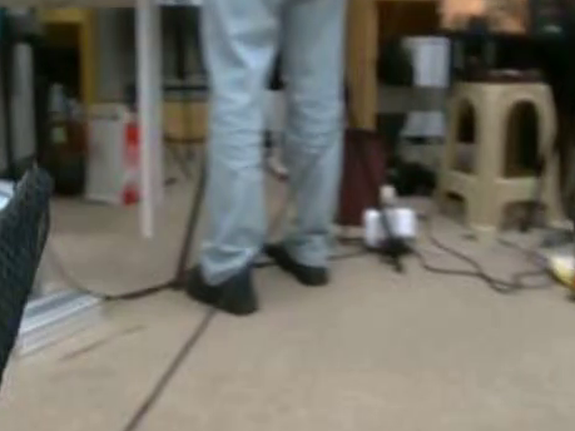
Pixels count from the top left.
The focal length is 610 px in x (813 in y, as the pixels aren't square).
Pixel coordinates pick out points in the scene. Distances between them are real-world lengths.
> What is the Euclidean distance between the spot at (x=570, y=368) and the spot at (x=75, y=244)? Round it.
About 1.4m
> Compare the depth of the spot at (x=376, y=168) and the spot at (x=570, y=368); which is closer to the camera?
The spot at (x=570, y=368)
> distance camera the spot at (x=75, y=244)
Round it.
About 1.9m
